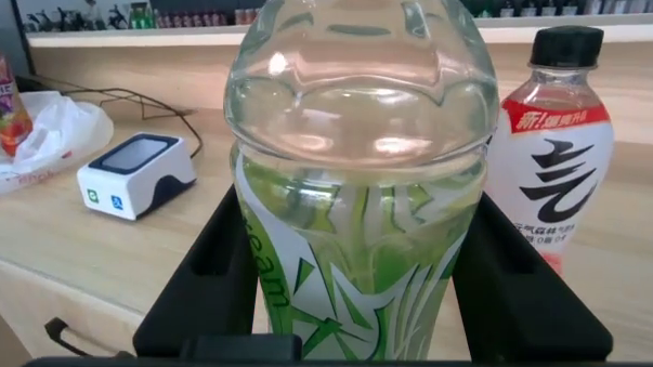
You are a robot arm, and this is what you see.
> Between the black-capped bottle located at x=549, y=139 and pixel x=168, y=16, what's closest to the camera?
The black-capped bottle located at x=549, y=139.
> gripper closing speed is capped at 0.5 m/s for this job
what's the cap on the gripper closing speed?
0.5 m/s
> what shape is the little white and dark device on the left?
it's boxy, with a slanted top and rounded corners.
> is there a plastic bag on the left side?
yes, a white one
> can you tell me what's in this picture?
a gripper's black fingers are around an upside-down clear bottle with a green and white label, with a wooden counter behind it holding another bottle, a small white and black device and a plastic bag.
